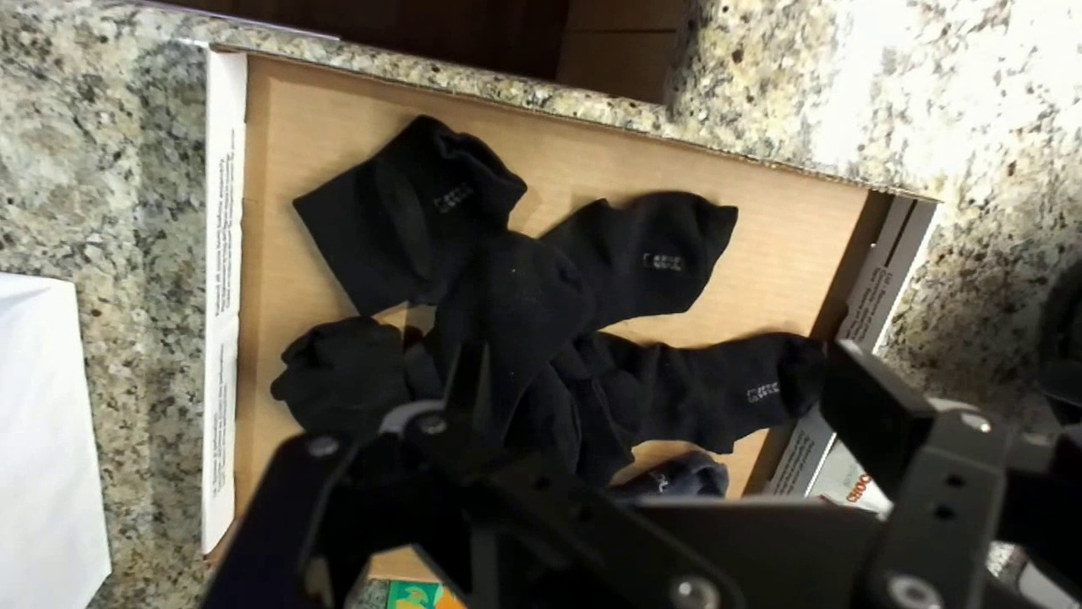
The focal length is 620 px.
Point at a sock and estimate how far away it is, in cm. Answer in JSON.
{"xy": [400, 218], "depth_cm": 36.0}
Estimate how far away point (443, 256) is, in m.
0.371
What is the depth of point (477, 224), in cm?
36.9
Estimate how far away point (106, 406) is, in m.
0.395
